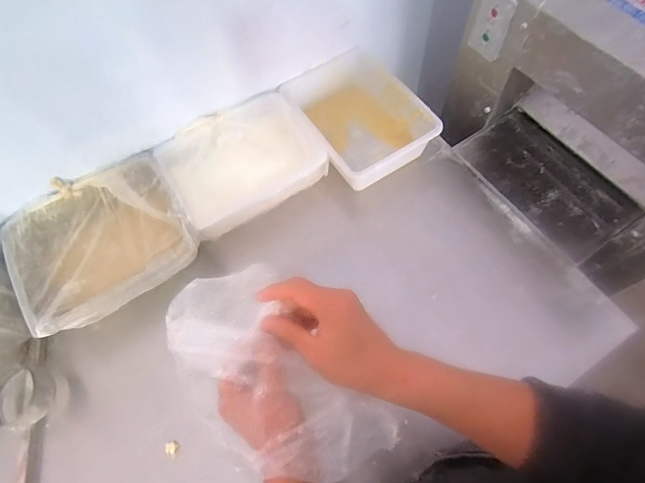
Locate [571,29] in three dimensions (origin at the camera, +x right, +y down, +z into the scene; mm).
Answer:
(401, -342, 635)

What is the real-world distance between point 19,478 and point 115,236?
43.1 centimetres

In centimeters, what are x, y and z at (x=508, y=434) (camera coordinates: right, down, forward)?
(17.0, 17.7, 36.1)

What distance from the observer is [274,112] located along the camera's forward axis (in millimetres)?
849

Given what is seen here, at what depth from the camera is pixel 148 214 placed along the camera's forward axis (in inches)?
29.95

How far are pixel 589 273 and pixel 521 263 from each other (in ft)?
0.631

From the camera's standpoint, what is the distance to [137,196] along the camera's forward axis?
2.550 feet

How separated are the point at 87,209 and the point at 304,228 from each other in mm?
430

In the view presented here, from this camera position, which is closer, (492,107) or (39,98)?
(39,98)

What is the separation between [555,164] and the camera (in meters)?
0.882

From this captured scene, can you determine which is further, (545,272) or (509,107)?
(509,107)

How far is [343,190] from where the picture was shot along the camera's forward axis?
2.810 feet

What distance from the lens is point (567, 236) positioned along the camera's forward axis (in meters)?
0.790

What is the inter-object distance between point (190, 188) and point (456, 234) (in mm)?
553

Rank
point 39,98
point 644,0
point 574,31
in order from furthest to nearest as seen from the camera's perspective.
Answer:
point 39,98
point 574,31
point 644,0

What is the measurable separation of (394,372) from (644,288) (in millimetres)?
1804

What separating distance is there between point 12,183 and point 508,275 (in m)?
0.961

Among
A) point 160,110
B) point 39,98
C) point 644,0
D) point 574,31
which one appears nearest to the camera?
point 644,0

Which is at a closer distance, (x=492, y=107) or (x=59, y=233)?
(x=59, y=233)

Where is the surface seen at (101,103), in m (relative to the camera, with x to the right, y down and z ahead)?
(-0.431, -0.270, 0.769)

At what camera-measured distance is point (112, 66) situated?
760 millimetres

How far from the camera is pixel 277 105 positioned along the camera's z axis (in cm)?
85.4

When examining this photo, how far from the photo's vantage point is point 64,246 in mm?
746
